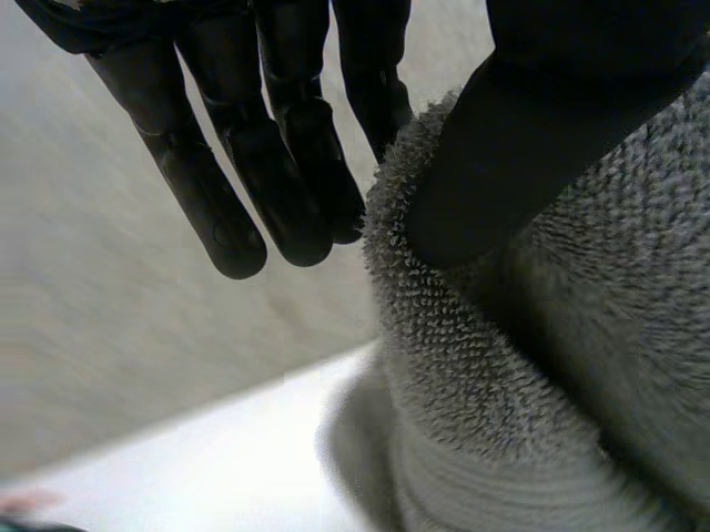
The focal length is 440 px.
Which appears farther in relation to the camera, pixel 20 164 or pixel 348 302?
pixel 348 302

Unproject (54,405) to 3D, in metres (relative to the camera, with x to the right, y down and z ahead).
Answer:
(-0.394, 0.178, 0.565)

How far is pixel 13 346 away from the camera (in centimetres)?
54.3

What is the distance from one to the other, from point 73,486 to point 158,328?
0.692 feet

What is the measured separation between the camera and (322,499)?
15.20 inches

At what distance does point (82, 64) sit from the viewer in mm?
549

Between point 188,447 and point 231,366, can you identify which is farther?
point 231,366

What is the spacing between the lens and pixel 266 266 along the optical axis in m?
0.661

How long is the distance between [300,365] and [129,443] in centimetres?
26.2

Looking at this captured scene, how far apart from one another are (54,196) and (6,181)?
5.2 centimetres

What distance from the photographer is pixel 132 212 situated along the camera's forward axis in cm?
58.3

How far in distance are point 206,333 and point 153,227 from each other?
0.166 metres

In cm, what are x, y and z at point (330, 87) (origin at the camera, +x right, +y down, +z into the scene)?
(-4.1, -28.6, 67.7)

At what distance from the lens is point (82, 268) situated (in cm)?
56.5

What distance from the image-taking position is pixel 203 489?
0.448m

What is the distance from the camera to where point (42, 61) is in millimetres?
532

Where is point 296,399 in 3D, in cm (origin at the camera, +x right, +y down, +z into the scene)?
(-8.3, 18.2, 60.9)

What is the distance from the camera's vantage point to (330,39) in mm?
670

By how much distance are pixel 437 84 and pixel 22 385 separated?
762 mm

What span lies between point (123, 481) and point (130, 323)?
19.9cm
